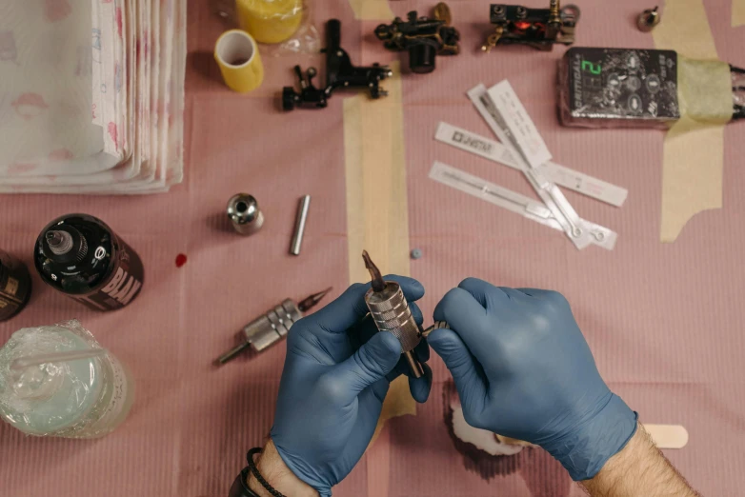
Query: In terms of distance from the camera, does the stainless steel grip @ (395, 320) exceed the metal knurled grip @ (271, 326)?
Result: No
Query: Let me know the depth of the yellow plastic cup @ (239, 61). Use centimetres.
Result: Somewhere near 66.5 centimetres.
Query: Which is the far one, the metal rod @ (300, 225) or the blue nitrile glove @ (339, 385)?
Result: It would be the metal rod.
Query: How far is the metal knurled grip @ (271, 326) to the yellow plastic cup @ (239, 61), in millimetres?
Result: Best guess: 258 millimetres.
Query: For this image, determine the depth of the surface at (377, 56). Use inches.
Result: 27.1 inches from the camera.
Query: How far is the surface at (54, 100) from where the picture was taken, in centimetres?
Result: Close to 58.0 centimetres.
